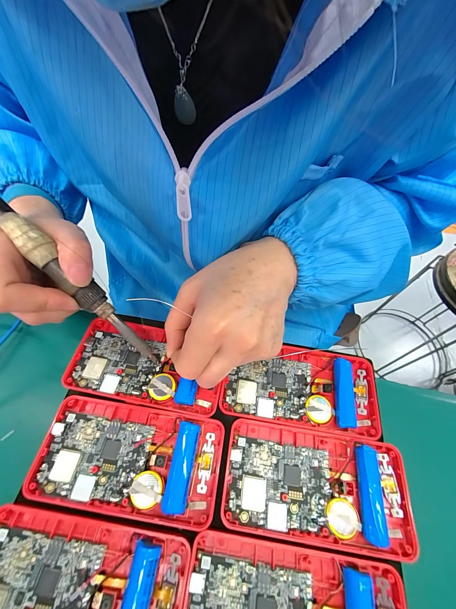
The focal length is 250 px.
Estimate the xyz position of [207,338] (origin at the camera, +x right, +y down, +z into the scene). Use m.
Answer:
(-0.012, 0.020, 0.147)

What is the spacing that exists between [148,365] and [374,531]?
7.24 inches

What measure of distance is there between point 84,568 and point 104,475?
4.3 cm

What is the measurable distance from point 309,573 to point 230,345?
0.139m

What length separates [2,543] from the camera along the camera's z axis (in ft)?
0.476

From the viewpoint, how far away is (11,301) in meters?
0.145

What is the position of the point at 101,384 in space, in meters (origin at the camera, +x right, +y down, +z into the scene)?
(-0.098, 0.062, 0.193)

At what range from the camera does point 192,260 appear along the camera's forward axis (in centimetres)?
22.0

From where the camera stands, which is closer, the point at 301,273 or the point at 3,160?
the point at 301,273

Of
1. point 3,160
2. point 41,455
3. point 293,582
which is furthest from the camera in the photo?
point 3,160

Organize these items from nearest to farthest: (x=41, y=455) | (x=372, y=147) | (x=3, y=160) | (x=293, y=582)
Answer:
(x=293, y=582)
(x=41, y=455)
(x=372, y=147)
(x=3, y=160)

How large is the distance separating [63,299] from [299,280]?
0.168m

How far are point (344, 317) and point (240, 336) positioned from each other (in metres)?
0.269

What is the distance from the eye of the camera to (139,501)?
155mm

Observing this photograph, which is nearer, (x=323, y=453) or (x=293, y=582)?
(x=293, y=582)

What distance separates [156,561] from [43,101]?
351mm

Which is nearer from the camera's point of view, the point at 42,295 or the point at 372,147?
the point at 42,295

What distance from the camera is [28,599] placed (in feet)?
0.440

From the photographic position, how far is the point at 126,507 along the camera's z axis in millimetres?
155

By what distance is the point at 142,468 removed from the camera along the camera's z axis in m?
0.167

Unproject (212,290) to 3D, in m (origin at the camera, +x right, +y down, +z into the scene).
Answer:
(-0.010, -0.009, 0.162)

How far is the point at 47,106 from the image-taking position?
22.1 cm

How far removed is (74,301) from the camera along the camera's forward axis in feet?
0.567
